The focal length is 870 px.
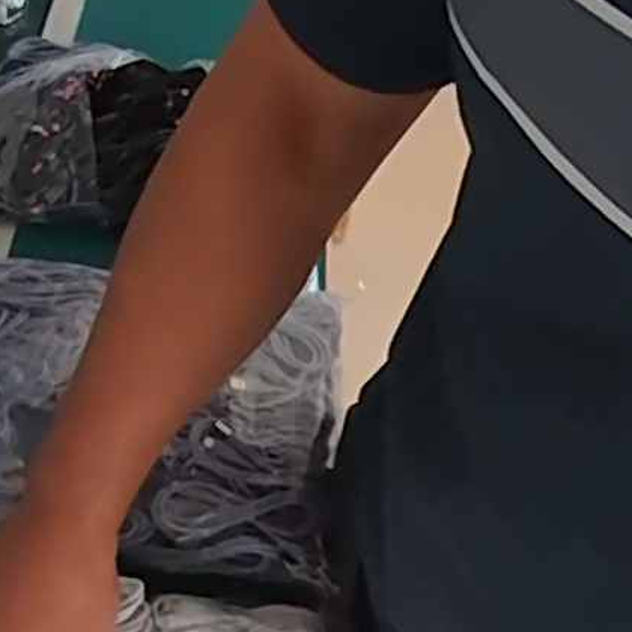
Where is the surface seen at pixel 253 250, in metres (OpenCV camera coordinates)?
(-0.031, -0.031, 0.412)

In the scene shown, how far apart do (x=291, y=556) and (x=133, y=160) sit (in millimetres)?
415

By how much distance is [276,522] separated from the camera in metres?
0.600

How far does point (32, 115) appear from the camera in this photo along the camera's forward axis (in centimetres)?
77.7

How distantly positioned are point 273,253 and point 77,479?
145 mm

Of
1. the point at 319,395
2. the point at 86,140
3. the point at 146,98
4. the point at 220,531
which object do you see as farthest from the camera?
the point at 146,98

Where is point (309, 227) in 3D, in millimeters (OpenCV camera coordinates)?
(-5, -42, 425)

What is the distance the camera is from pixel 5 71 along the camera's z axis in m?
0.850

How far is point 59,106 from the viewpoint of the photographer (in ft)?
2.594

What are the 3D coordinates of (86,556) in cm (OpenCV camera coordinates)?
(-11.7, 12.2, 42.8)

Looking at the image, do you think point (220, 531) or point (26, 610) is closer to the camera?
point (26, 610)

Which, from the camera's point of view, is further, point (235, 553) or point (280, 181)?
point (235, 553)

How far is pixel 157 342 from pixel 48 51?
0.599 metres

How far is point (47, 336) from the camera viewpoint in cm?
65.1

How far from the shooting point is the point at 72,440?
408mm

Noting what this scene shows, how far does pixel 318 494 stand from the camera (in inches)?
23.87

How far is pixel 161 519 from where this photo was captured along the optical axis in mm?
587

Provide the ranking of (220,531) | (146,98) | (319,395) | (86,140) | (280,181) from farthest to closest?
(146,98) > (86,140) > (319,395) > (220,531) > (280,181)

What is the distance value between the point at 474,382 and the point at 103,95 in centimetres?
66.6

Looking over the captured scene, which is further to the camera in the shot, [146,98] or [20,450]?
[146,98]

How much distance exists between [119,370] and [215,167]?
0.106 m

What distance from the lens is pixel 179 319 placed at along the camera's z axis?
408 millimetres

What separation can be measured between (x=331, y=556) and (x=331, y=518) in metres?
0.031
